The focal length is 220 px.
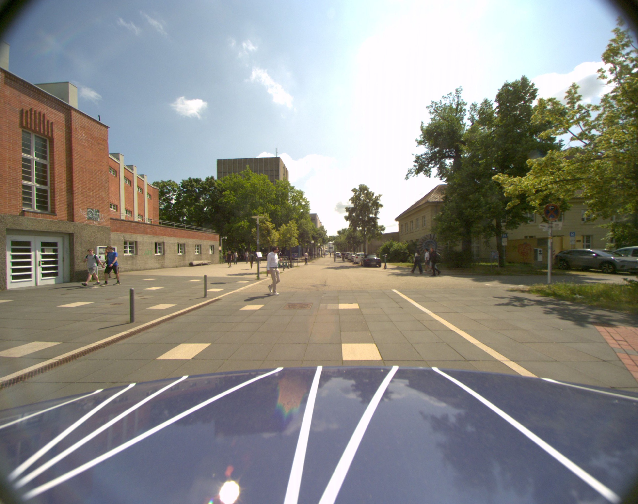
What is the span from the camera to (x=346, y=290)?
979cm

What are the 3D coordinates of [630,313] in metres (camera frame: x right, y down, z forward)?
(7.47, 1.41, 5.40)

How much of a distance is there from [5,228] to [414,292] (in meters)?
16.7

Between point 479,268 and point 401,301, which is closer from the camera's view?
point 401,301

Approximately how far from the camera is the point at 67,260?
11.4 m

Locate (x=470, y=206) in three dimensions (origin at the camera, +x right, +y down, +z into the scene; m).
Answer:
(11.25, -3.61, 16.84)

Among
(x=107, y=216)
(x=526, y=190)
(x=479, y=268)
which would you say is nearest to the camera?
(x=526, y=190)

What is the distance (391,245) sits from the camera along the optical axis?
3135cm

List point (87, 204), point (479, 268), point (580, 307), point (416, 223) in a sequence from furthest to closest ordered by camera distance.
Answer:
point (416, 223) > point (479, 268) > point (87, 204) > point (580, 307)

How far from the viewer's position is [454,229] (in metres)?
17.4

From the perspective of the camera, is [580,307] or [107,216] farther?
[107,216]

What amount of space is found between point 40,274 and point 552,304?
20.1m

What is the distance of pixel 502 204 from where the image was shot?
14.8 m

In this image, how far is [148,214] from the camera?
29822 millimetres

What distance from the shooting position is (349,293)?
906cm

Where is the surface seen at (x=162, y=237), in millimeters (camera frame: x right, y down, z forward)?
(-14842, -1610, 21129)

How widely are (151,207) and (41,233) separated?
23631 millimetres

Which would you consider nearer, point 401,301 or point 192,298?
point 401,301

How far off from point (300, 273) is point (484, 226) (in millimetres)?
14184

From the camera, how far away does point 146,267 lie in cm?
1918

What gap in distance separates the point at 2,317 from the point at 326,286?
10.2 metres

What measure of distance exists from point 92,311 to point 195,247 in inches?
829

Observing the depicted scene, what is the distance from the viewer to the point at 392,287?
1024 centimetres
